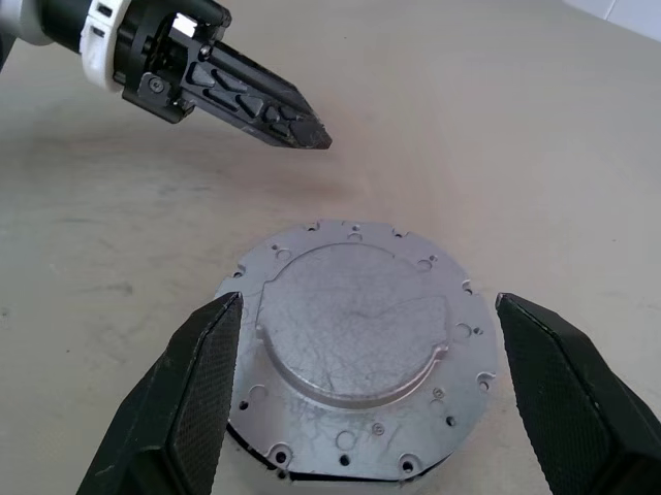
### Tell me the distance between the camera and the lid at column 351, row 340. No need to be exact.
116 mm

### Tell me the distance between the camera and the spot at column 292, row 295. No need to be exact.
127 mm

### Tell me the distance between the camera and the spot at column 336, row 418. No need to be exact.
105 mm

